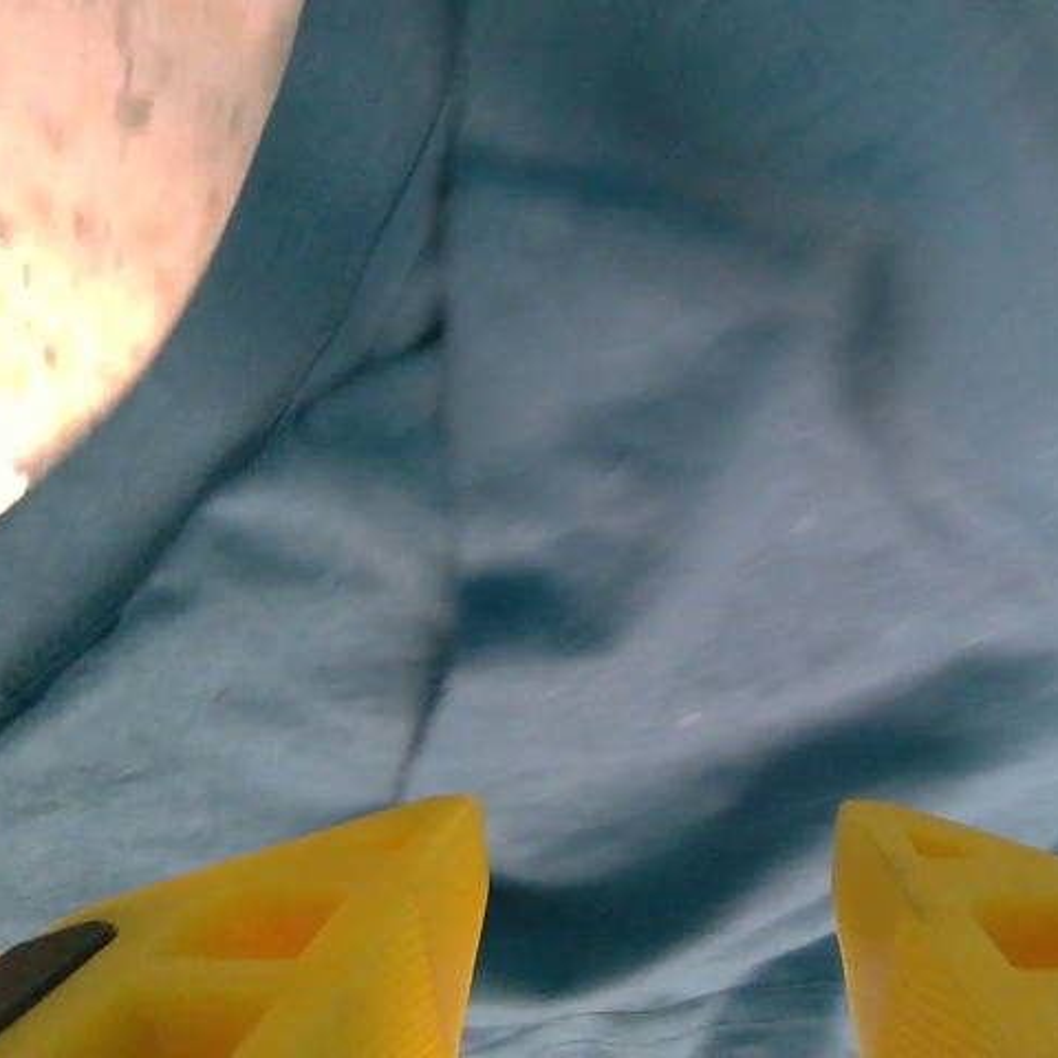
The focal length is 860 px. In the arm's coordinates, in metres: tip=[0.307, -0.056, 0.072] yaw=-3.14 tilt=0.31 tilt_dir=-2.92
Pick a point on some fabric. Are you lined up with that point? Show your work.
Fabric: at (871, 435)
Spot straight below the gripper: (555, 590)
Gap right in the image ≈ 0.058 m
Gap up in the image ≈ 0.023 m
Image right, in the arm's axes = (cos(yaw), sin(yaw)) = (cos(-3.14), sin(-3.14)) = (-1.000, -0.002)
Image up, in the arm's axes = (-sin(yaw), cos(yaw)) = (0.002, -1.000)
Move = gap right * image right + gap up * image up = 0.058 * (-1.000, -0.002) + 0.023 * (0.002, -1.000) = (-0.058, -0.023) m
Target = tip + move = (0.307, -0.056) + (-0.058, -0.023) = (0.249, -0.079) m
Distance to move = sqrt((-0.058)^2 + (-0.023)^2) = 0.062 m
Lined up (within 0.02 m)? 0.062 >= 0.02, so no
